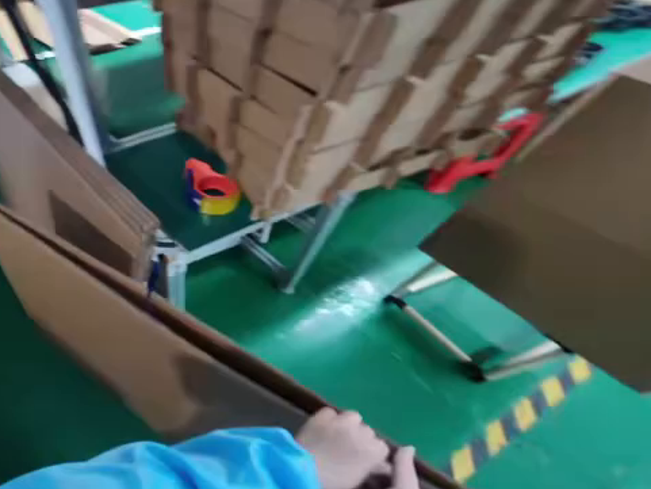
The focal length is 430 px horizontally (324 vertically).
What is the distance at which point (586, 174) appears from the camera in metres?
1.021

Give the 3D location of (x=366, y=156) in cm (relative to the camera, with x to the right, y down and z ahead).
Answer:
(5.6, -18.2, 73.4)

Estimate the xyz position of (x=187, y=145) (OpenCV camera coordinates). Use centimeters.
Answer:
(-32.0, -32.0, 99.7)

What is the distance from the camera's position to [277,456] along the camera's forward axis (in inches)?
15.11

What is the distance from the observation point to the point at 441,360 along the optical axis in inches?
61.32

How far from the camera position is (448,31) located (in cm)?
54.1

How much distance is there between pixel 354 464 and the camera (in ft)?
1.518

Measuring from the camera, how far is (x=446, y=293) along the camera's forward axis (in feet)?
5.690

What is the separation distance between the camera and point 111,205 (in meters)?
0.670

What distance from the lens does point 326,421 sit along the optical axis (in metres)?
0.488

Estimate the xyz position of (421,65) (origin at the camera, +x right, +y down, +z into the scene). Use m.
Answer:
(0.105, -0.285, 0.588)

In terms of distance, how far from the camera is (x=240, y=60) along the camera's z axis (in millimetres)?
572
